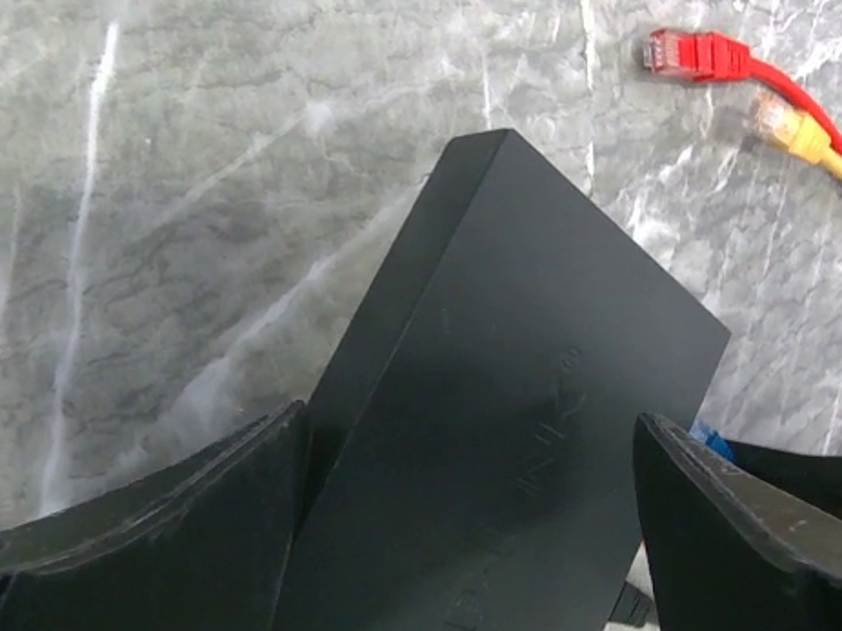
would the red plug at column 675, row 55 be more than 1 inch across No.
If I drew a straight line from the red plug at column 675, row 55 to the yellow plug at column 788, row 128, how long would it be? 2.2 inches.
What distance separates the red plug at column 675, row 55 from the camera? 8.3 inches.
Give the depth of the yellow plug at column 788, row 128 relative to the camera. 9.5 inches.
